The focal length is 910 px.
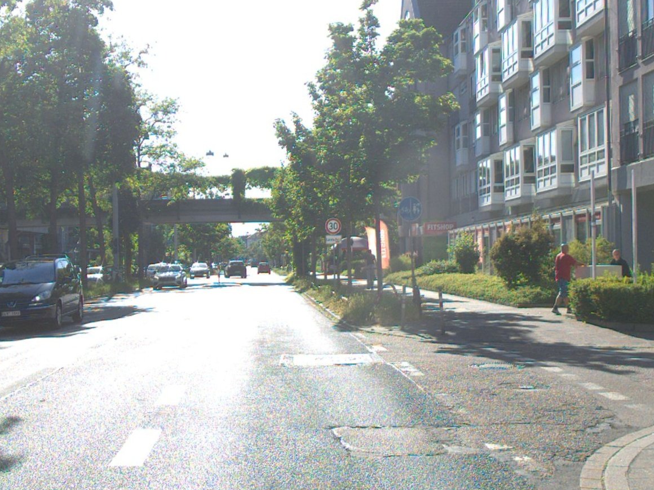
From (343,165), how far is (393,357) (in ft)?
51.8

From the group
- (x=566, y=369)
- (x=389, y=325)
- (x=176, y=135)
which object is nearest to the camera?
(x=566, y=369)

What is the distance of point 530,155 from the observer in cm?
4610

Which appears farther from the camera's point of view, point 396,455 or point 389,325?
point 389,325

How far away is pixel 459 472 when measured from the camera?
6616 millimetres

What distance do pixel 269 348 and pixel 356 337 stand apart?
298 cm

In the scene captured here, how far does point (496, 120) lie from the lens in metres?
50.5

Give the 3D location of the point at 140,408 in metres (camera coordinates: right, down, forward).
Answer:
(-1.90, 1.58, 9.17)

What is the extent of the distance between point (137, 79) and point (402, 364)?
38.2 meters

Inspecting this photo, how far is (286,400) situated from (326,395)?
0.57 m

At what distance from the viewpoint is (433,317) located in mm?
22277

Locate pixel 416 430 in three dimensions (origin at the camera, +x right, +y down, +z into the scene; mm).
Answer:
(808, 1600, 8240)

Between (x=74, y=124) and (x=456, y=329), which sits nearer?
(x=456, y=329)

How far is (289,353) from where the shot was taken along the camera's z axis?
14.6 metres

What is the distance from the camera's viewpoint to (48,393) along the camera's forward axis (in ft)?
33.7

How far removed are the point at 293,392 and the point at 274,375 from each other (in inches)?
51.9

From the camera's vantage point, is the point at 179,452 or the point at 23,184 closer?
the point at 179,452

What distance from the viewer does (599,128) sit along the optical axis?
1328 inches

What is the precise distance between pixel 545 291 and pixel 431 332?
24.4 feet

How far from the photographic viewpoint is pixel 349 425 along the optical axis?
8.38m

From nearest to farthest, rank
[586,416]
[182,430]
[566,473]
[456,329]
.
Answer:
[566,473]
[182,430]
[586,416]
[456,329]

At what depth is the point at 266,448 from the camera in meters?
7.22

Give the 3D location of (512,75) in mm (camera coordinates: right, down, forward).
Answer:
(8903, -7740, 44284)
